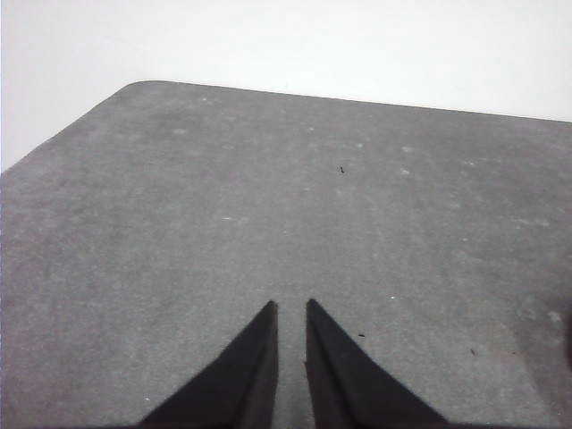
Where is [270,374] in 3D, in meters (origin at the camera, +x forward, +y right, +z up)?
(0.102, -0.006, -0.040)

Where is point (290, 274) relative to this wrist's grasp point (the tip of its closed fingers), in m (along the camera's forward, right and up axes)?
(0.192, -0.003, -0.017)

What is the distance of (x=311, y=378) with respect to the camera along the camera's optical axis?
11.0 centimetres

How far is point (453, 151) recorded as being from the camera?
554 mm

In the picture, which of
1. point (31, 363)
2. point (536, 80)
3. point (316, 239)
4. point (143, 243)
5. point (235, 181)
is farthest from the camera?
point (536, 80)

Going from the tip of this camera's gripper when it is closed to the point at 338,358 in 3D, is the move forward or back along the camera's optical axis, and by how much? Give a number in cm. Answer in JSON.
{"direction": "back", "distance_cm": 3.7}

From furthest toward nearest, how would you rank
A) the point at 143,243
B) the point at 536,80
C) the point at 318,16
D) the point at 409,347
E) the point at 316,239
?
the point at 536,80 → the point at 318,16 → the point at 316,239 → the point at 143,243 → the point at 409,347

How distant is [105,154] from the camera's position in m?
0.457

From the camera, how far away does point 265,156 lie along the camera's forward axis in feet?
1.607

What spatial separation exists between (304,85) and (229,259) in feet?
1.493

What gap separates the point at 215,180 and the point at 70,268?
0.563 ft

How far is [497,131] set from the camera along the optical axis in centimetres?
63.6

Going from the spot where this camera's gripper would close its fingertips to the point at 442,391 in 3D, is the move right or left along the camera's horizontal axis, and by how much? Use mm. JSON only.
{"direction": "right", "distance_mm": 87}

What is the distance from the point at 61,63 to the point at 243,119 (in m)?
0.348

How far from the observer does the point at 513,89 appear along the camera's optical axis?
0.689 m

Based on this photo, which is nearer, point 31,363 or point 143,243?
point 31,363

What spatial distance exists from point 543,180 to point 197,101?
1.622ft

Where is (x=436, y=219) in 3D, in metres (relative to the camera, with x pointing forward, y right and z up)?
(0.402, 0.142, -0.004)

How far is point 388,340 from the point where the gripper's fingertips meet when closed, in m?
0.168

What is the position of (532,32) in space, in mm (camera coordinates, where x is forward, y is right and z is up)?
(638, 376, 287)

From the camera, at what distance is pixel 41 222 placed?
342 mm

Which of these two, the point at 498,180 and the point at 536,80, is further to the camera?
the point at 536,80

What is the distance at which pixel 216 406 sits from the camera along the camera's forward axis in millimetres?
72

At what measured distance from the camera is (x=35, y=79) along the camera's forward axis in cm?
69.6

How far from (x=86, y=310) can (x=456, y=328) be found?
0.821ft

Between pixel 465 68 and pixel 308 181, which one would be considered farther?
pixel 465 68

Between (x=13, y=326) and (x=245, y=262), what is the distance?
15.6cm
